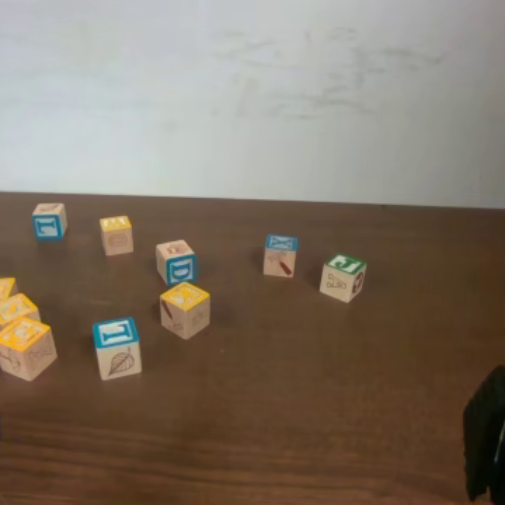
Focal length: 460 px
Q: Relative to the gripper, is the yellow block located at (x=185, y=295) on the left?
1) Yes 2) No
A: 1) Yes
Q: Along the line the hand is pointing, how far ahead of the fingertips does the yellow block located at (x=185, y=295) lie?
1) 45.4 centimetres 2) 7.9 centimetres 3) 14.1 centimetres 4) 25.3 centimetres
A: 4) 25.3 centimetres
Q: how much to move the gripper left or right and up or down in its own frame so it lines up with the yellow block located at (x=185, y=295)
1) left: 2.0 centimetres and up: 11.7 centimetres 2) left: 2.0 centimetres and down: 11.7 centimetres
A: 2) left: 2.0 centimetres and down: 11.7 centimetres
